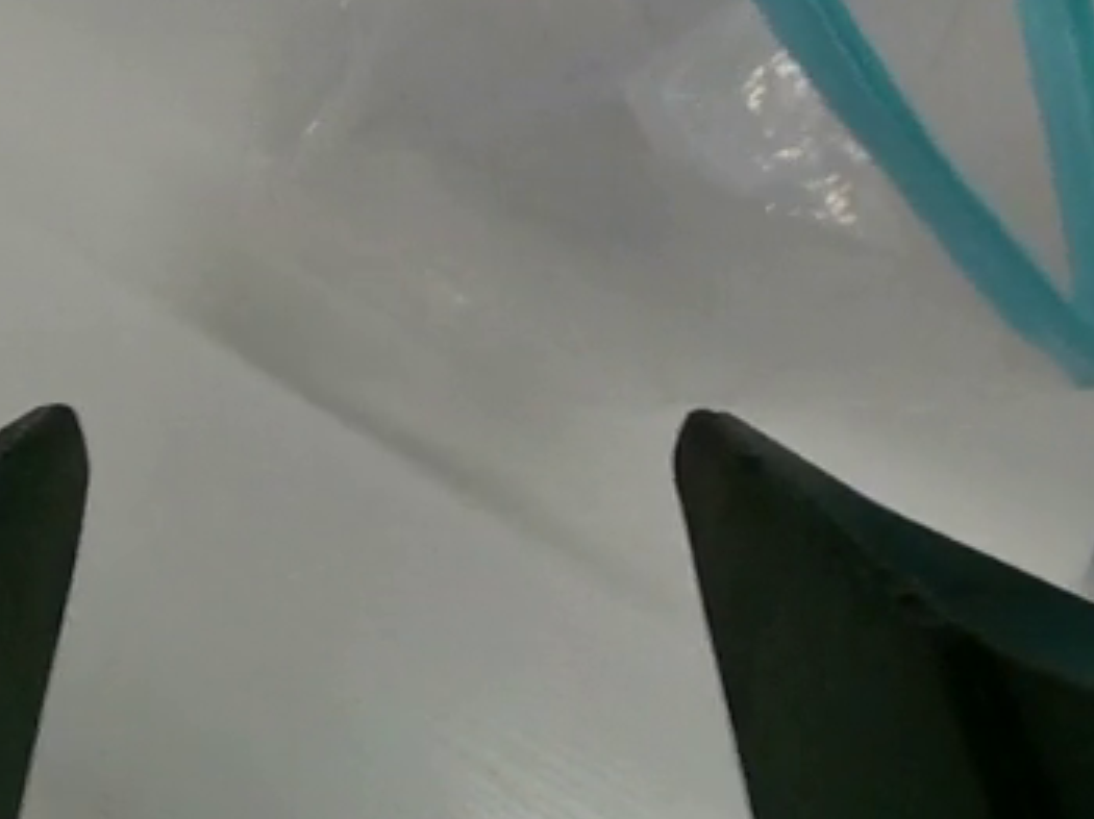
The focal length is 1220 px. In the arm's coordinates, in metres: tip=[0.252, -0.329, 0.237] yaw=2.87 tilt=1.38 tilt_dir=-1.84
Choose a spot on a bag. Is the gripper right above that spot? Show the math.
Bag: at (682, 114)
Where the gripper would land: (385, 748)
Offset right in the image ≈ 0.106 m
Offset up in the image ≈ 0.224 m
Image right, in the arm's axes = (cos(yaw), sin(yaw)) = (cos(2.87), sin(2.87)) = (-0.963, 0.268)
Image up, in the arm's axes = (-sin(yaw), cos(yaw)) = (-0.268, -0.963)
Move = offset right × image right + offset up × image up = 0.106 × (-0.963, 0.268) + 0.224 × (-0.268, -0.963) = (-0.162, -0.187) m
Target = tip + move = (0.252, -0.329) + (-0.162, -0.187) = (0.090, -0.516) m
Distance to move = √((-0.162)² + (-0.187)²) = 0.247 m
Lined up (within 0.02 m)? 0.247 ≥ 0.02, so no
